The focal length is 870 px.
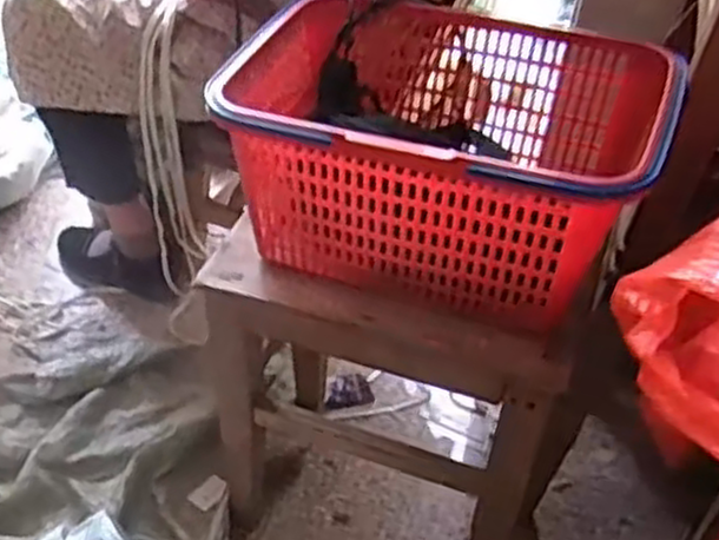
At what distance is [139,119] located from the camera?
1.191 m

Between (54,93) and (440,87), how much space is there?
58.8 centimetres

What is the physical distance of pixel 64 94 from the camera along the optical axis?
3.850ft

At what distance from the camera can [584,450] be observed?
1.146 meters

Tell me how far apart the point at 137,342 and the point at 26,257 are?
0.327 meters

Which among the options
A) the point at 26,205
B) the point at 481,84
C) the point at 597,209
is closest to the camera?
the point at 597,209

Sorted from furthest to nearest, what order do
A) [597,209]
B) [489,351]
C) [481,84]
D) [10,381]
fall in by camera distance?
[10,381]
[481,84]
[489,351]
[597,209]

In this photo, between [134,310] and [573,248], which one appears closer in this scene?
[573,248]

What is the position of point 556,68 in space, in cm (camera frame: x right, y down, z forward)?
(17.5, -17.9, 82.5)

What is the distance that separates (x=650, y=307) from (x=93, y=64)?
0.881 metres

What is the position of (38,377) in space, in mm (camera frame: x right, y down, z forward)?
(-458, 153, 1186)

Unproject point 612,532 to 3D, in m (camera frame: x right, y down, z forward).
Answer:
(0.306, 0.321, 1.074)

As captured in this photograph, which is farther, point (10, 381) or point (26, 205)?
point (26, 205)

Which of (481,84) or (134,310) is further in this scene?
(134,310)

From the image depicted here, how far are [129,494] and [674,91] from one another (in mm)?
761

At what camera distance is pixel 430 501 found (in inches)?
42.40

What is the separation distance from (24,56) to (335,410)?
2.137 ft

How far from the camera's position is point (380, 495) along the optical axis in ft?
3.561

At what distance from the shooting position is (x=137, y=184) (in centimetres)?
127.4

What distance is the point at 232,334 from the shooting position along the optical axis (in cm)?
117.4

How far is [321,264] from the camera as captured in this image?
0.756 meters

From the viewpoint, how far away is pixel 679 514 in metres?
1.066

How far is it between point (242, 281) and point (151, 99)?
0.480 meters
